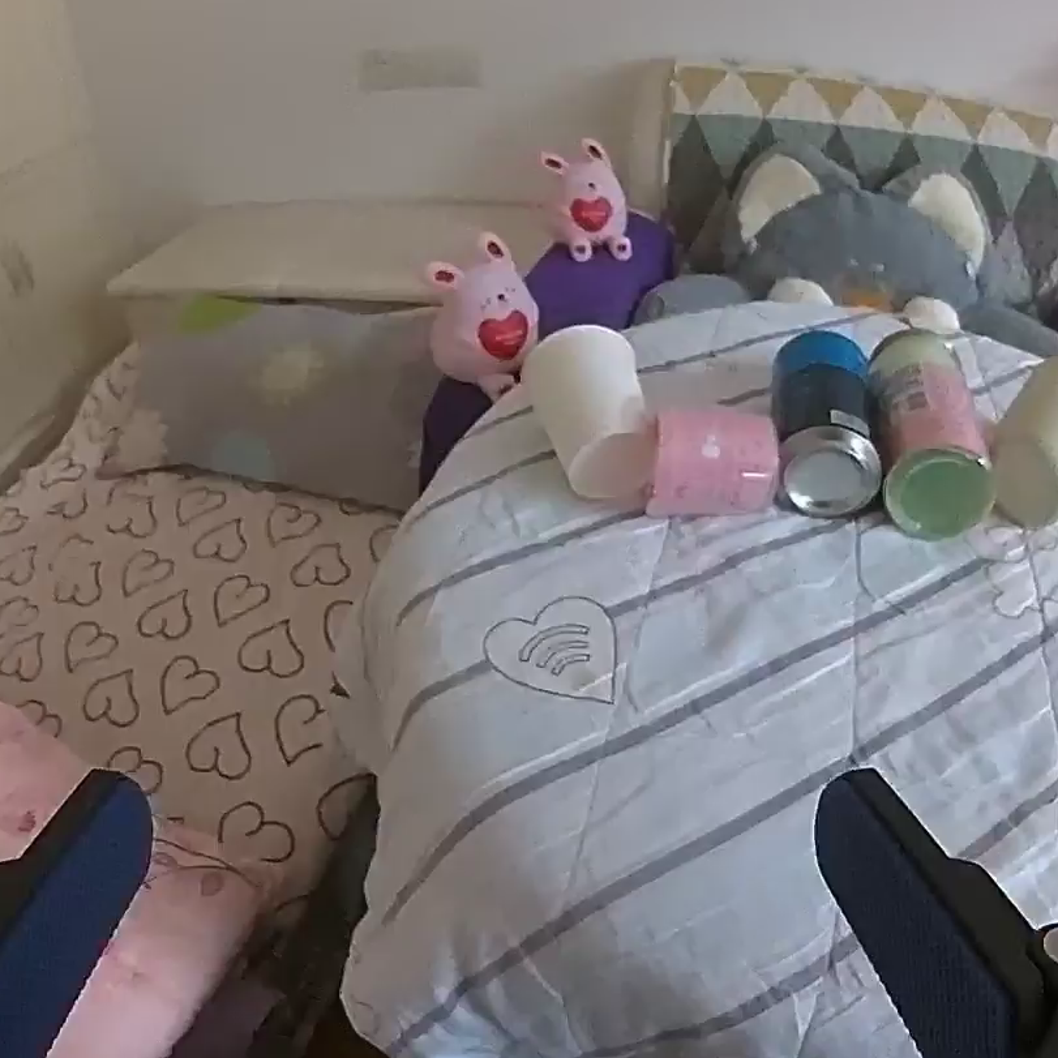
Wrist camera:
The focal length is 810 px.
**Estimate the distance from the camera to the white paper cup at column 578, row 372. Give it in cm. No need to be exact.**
45 centimeters

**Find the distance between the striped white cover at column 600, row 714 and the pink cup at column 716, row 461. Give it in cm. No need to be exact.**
15 centimeters

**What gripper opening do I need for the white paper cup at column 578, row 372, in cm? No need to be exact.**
6 centimeters

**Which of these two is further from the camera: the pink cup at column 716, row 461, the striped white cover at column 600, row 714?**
The pink cup

